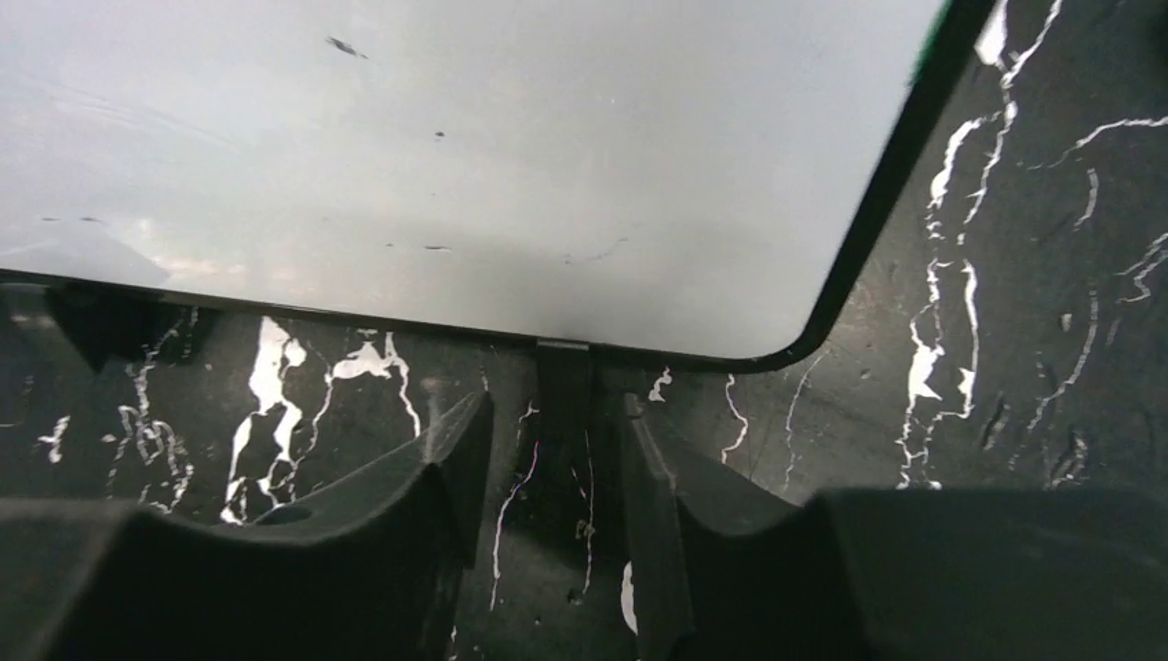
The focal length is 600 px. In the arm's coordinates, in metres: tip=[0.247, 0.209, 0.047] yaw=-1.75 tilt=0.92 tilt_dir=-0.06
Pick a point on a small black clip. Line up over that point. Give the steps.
Small black clip: pixel (562, 361)
Spot straight below the gripper: (568, 401)
Error right in the picture ≈ 0.000 m
Error up in the picture ≈ 0.011 m
Picture right, in the arm's axes = (cos(yaw), sin(yaw)) = (cos(-1.75), sin(-1.75)) = (-0.178, -0.984)
Picture up, in the arm's axes = (-sin(yaw), cos(yaw)) = (0.984, -0.178)
Move = error right · picture right + error up · picture up = 0.000 · (-0.178, -0.984) + 0.011 · (0.984, -0.178) = (0.011, -0.002) m
Goal = tip + move = (0.247, 0.209) + (0.011, -0.002) = (0.258, 0.207) m
Distance to move = √(0.011² + (-0.002)²) = 0.011 m
Lined up before moving (within 0.02 m)? 0.011 < 0.02, so yes
